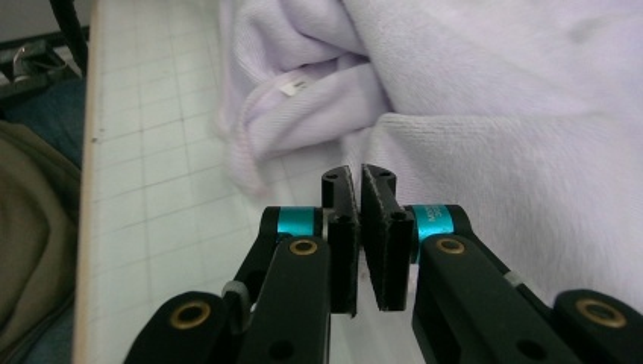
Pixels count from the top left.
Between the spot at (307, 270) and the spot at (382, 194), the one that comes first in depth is the spot at (307, 270).
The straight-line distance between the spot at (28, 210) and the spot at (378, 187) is 10.8 in.
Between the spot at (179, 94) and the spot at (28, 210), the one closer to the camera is the spot at (179, 94).
